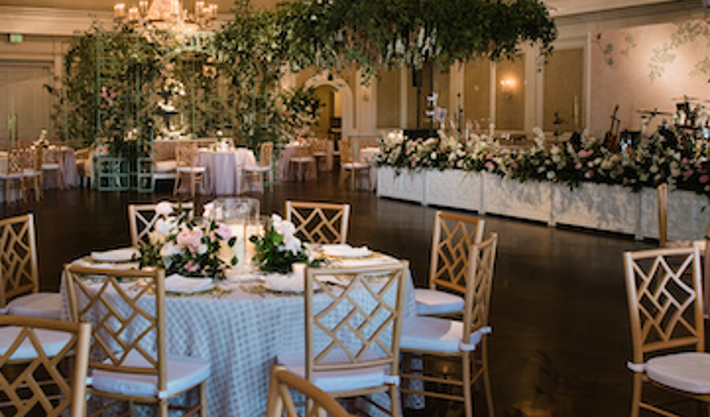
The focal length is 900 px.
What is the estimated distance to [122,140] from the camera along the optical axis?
15.4m

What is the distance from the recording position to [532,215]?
11325 millimetres

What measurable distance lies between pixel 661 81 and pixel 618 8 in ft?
4.76

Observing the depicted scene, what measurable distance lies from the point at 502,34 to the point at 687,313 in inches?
133

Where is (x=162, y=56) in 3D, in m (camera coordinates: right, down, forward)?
(-3.28, -2.59, 15.16)

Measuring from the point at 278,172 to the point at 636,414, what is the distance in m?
14.3

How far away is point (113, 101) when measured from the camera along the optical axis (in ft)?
49.8

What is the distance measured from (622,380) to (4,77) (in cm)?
1721

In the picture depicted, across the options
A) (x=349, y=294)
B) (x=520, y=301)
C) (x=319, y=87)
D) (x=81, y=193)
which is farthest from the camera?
(x=319, y=87)

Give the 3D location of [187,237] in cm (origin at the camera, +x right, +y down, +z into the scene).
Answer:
(-76, 13, 407)

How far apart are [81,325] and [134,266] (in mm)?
1876

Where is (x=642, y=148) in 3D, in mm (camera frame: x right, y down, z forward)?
(3059, -644, 9925)

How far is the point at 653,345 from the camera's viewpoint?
3930 millimetres

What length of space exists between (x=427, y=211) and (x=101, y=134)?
6.16 meters

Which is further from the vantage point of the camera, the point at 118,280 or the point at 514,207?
the point at 514,207

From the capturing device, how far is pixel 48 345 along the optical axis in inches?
151

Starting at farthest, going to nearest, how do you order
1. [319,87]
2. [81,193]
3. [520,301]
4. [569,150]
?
[319,87], [81,193], [569,150], [520,301]

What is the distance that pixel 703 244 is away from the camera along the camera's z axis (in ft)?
21.8

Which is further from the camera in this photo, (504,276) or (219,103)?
(219,103)

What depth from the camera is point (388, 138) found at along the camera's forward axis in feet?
46.6

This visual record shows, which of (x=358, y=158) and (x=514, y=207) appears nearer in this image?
(x=514, y=207)

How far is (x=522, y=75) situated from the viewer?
16.8 metres

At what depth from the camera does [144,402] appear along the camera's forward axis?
3.47m
